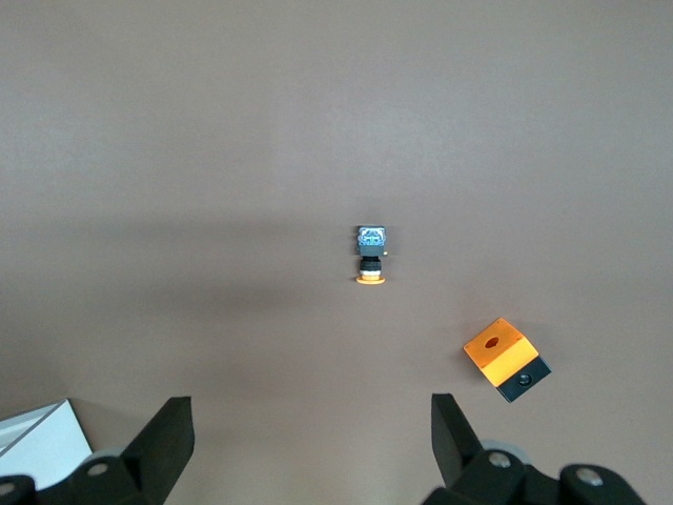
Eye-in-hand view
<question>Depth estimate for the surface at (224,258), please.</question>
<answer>56.5 centimetres</answer>
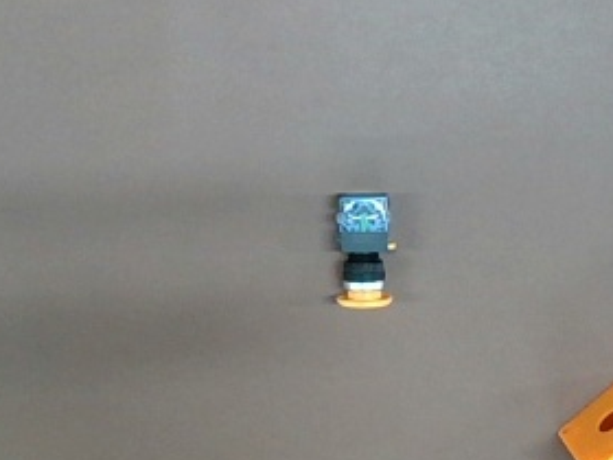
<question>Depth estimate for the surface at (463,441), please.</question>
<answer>62.3 centimetres</answer>
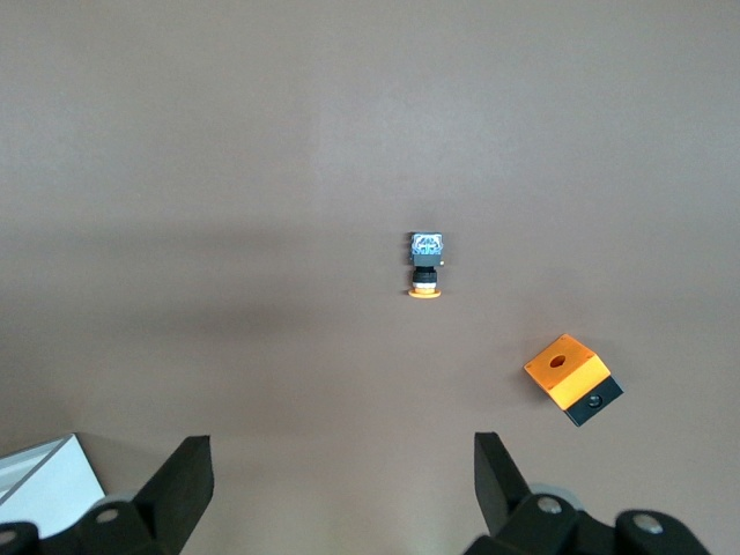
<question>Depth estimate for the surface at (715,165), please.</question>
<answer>55.0 centimetres</answer>
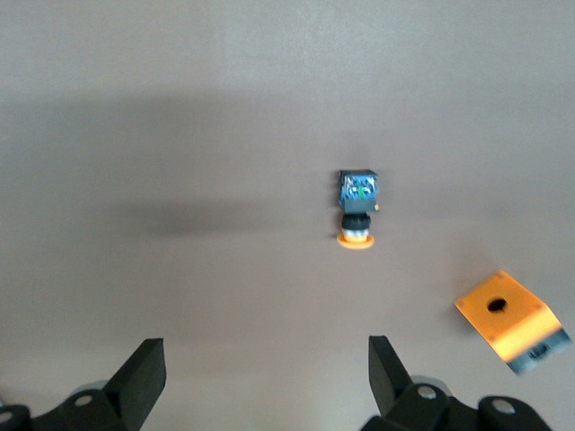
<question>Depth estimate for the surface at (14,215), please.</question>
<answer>34.9 centimetres</answer>
